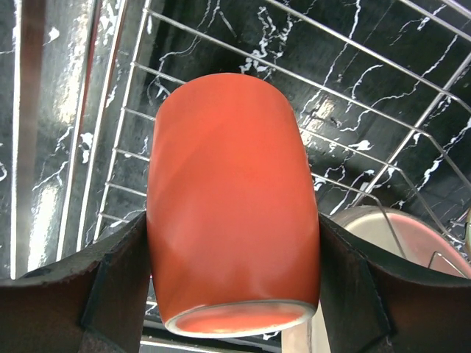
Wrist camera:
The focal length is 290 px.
What is the maximum extent of the orange-red cup (mm)? Roughly is fine.
Answer:
115 mm.
Determine whether the orange-red cup is narrower than 200 mm. (Y/N)
Answer:
Y.
